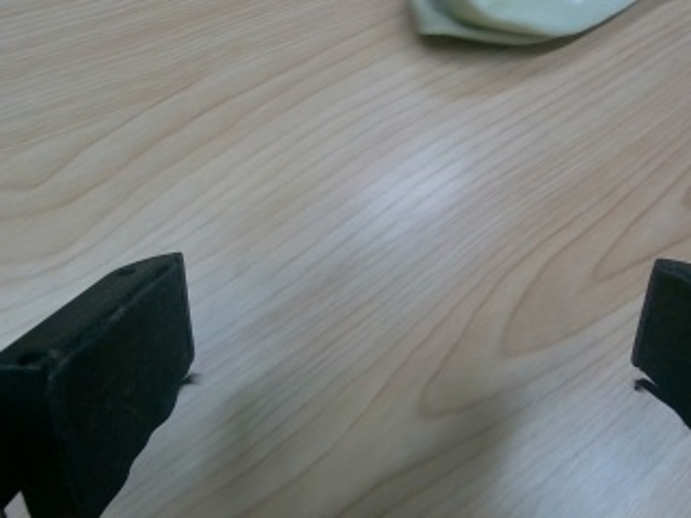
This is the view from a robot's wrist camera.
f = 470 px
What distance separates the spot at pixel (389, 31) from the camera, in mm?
roughly 184 mm
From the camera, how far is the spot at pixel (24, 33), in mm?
roughly 173 mm
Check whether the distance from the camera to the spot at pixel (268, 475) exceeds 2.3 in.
yep
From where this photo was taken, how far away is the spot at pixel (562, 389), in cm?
roughly 12.1 cm
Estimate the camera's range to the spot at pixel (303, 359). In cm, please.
roughly 12.2 cm
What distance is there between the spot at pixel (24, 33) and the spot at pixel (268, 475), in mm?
roughly 175 mm
